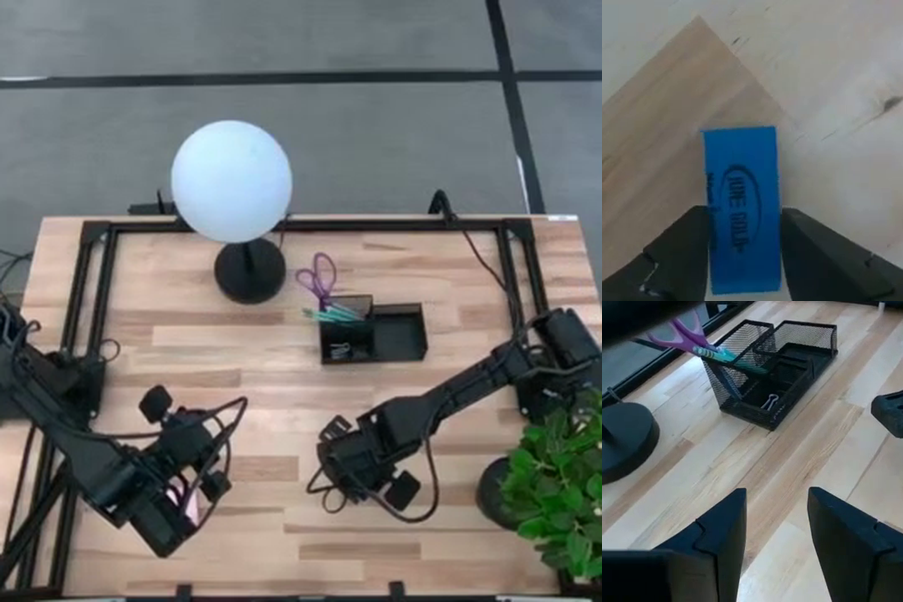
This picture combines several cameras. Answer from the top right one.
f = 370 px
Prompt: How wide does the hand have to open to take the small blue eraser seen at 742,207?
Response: approximately 1.7 centimetres

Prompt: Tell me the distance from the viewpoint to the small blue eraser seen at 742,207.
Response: approximately 8.9 centimetres

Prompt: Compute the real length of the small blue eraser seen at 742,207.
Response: approximately 4.1 centimetres

